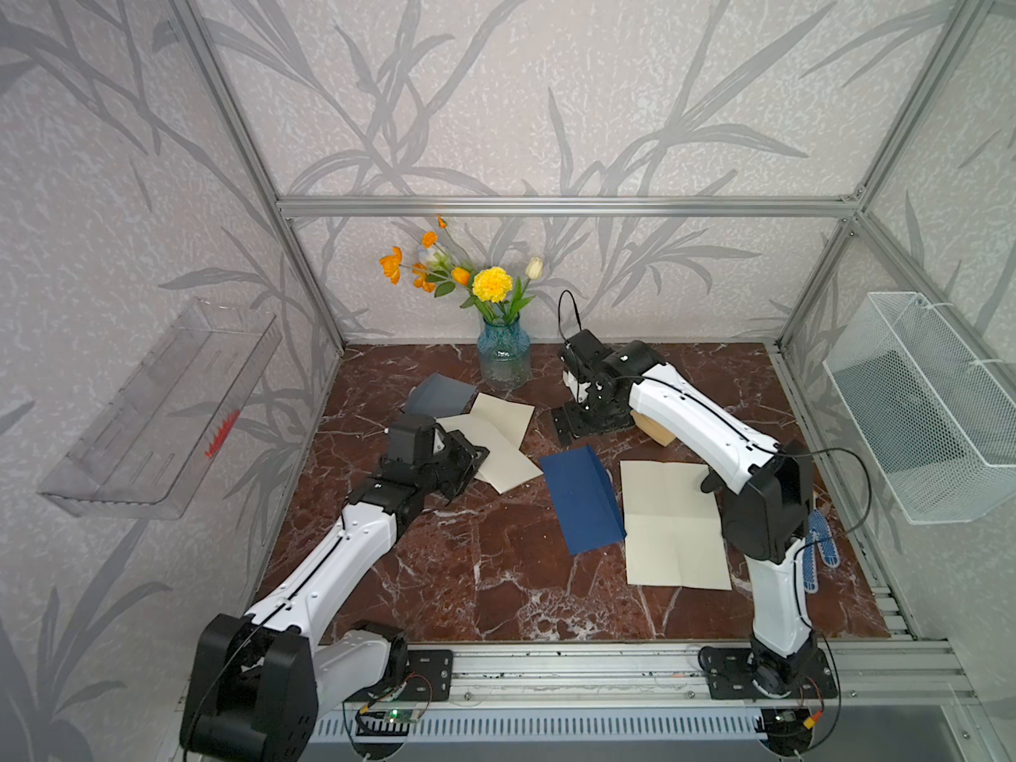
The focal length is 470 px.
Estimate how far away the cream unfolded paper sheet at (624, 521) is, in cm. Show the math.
Edge pixels: (621, 460), (627, 582)
True size ≈ 24.9 cm
Size in the image = sqrt((627 - 621)^2 + (582 - 460)^2) = 122 px
Distance from the camera = focal length * true size / size in the image = 470 * 24.9 / 122 = 95.9 cm
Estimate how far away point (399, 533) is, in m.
0.599
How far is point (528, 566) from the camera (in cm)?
86.4
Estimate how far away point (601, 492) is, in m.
0.963
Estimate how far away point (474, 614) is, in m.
0.814
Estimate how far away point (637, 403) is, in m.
0.613
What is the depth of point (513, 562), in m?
0.871
